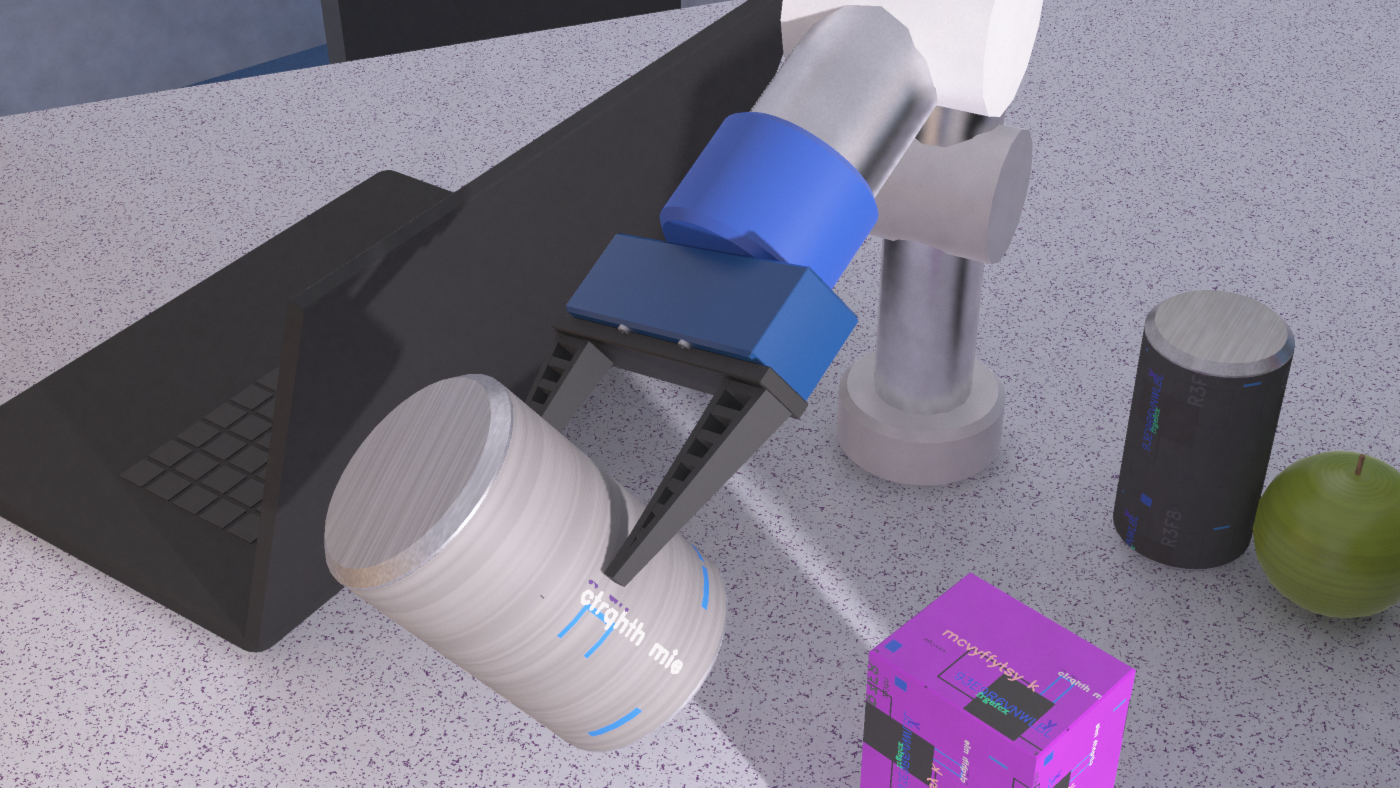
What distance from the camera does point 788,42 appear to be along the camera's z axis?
60.4 cm

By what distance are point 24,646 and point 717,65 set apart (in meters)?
0.419

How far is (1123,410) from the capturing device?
96.8 centimetres

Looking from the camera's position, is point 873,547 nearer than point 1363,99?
Yes

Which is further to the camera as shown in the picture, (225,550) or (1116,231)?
(1116,231)

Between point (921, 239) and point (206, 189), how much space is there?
1.732ft

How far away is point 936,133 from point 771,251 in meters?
0.293

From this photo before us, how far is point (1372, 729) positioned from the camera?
2.576 feet

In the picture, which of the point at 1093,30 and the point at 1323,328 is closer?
the point at 1323,328

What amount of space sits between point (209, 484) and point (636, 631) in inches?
16.90

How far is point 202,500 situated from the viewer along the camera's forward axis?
89.5cm

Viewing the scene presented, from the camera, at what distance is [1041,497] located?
35.88 inches

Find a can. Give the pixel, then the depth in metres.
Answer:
(523, 565), 0.513 metres

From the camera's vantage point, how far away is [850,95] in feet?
1.884

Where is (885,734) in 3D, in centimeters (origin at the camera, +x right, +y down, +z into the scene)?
(6.7, 12.4, 66.1)

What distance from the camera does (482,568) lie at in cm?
50.8

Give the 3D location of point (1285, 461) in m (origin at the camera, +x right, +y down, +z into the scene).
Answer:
(0.300, 0.035, 0.933)

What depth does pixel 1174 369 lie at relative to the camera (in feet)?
2.638
